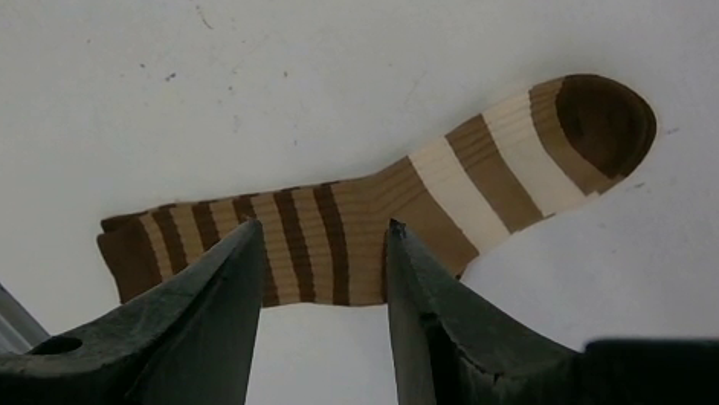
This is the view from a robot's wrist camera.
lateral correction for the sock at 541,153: right
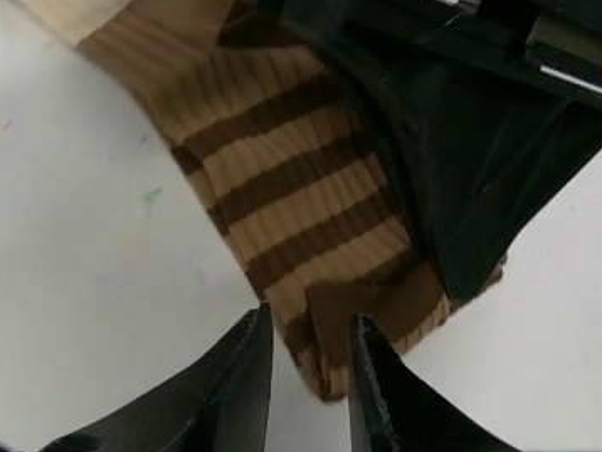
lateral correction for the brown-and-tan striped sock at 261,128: left
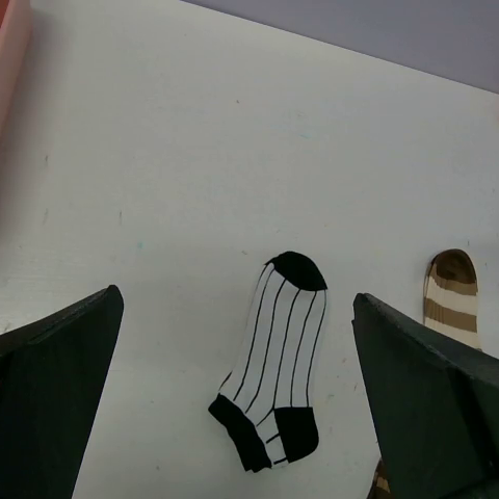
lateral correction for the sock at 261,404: right
